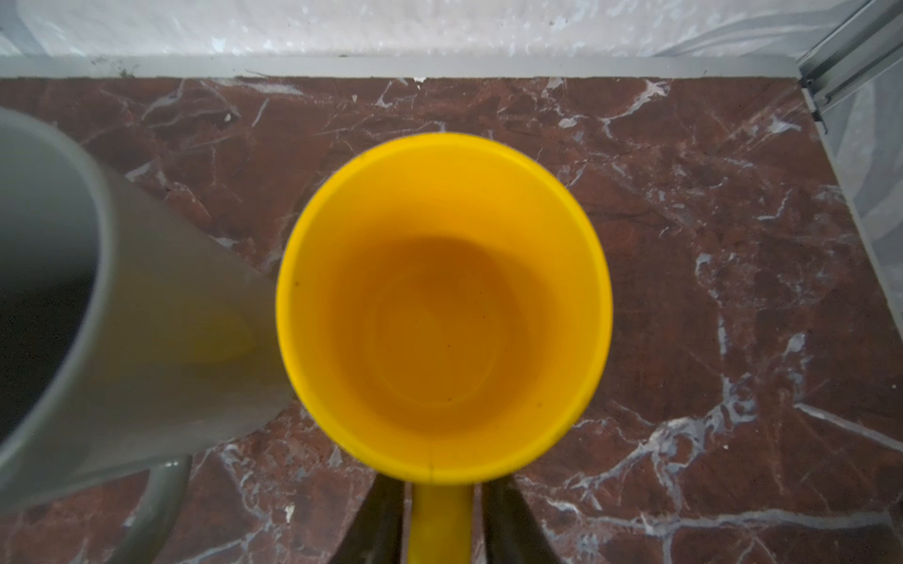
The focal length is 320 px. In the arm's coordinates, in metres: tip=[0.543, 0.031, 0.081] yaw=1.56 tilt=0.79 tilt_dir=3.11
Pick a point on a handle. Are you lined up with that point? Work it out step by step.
Handle: pixel (167, 480)
Going straight down, the gripper lands at: (433, 437)
Gap right in the picture: about -0.101 m
Gap up in the picture: about -0.010 m
Picture right, in the arm's axes = (cos(yaw), sin(yaw)) = (cos(1.56), sin(1.56)) = (0.011, 1.000)
Picture up, in the arm's axes = (-sin(yaw), cos(yaw)) = (-1.000, 0.011)
Move = gap right * picture right + gap up * picture up = -0.101 * (0.011, 1.000) + (-0.010) * (-1.000, 0.011) = (0.009, -0.101) m
Goal = tip + move = (0.543, 0.031) + (0.009, -0.101) = (0.552, -0.070) m
Length of the move = sqrt(0.009^2 + (-0.101)^2) = 0.101 m
Lined up (within 0.02 m)? 0.101 >= 0.02, so no
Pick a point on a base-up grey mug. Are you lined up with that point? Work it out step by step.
Base-up grey mug: pixel (142, 371)
Going straight down, the gripper lands at: (433, 437)
Gap right in the picture: about -0.063 m
Gap up in the picture: about 0.023 m
Picture right, in the arm's axes = (cos(yaw), sin(yaw)) = (cos(1.56), sin(1.56)) = (0.011, 1.000)
Picture up, in the arm's axes = (-sin(yaw), cos(yaw)) = (-1.000, 0.011)
Move = gap right * picture right + gap up * picture up = -0.063 * (0.011, 1.000) + 0.023 * (-1.000, 0.011) = (-0.024, -0.063) m
Goal = tip + move = (0.543, 0.031) + (-0.024, -0.063) = (0.519, -0.032) m
Length of the move = sqrt((-0.024)^2 + (-0.063)^2) = 0.067 m
Lined up (within 0.02 m)? 0.067 >= 0.02, so no
